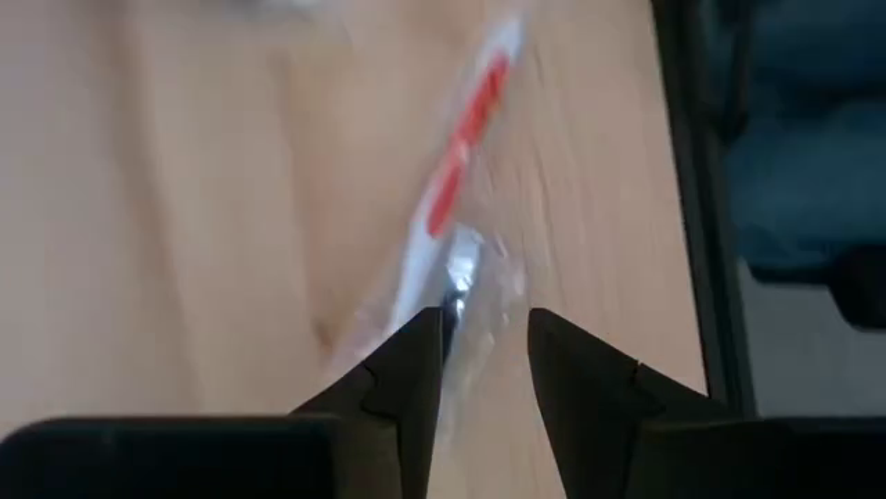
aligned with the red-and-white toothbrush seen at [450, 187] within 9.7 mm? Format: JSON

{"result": false}

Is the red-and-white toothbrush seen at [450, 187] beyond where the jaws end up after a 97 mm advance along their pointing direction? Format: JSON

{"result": false}

